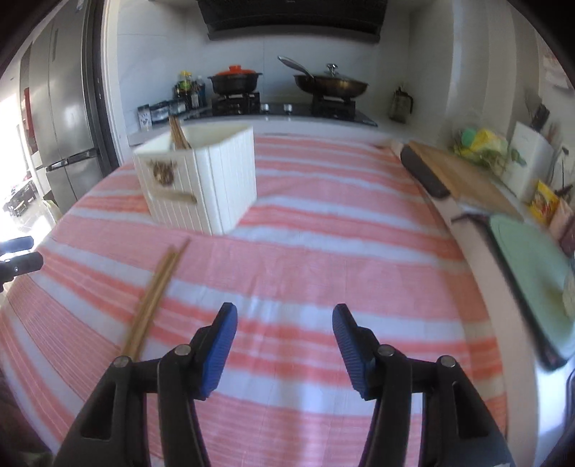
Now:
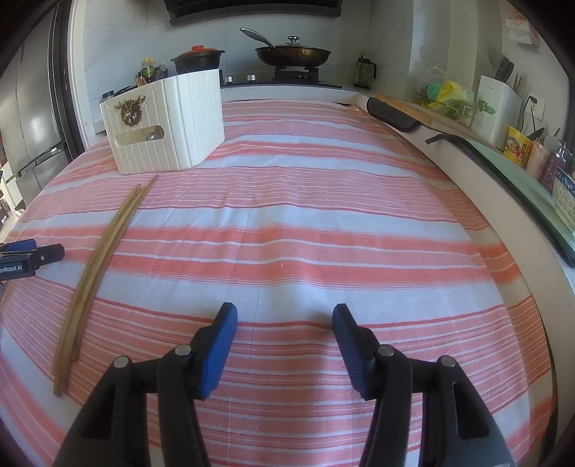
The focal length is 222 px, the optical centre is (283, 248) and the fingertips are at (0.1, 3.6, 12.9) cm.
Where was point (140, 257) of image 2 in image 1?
[178, 334]
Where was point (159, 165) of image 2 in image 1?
[191, 226]
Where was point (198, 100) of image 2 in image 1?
[232, 169]
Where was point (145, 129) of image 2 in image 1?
[177, 192]
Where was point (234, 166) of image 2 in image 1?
[263, 242]
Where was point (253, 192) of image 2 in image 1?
[279, 280]
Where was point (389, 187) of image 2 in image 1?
[404, 280]
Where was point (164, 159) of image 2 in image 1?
[196, 223]
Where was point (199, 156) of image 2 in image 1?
[231, 223]
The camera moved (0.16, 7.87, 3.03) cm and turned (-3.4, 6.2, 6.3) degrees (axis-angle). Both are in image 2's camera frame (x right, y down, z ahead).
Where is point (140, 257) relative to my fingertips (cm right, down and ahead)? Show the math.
Same point in image 1: (178, 334)
Lens distortion: too large to triangulate
Estimated depth: about 15.2 cm
Right of the camera: about -11.6 cm
Down from the camera: about 0.7 cm
From the fingertips = (right, down, depth) - fingertips = (-11.6, 0.7, 15.2) - (0.1, 3.6, 12.9) = (-11.7, -2.9, 2.3) cm
Between the fingers? no
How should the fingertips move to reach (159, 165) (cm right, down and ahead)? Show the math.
Same point in image 1: (191, 226)
Lens distortion: too large to triangulate
Estimated depth: about 24.5 cm
Right of the camera: about -16.5 cm
Down from the camera: about -11.1 cm
From the fingertips = (right, down, depth) - fingertips = (-16.5, -11.1, 24.5) - (0.1, 3.6, 12.9) = (-16.6, -14.7, 11.6) cm
Between the fingers? no
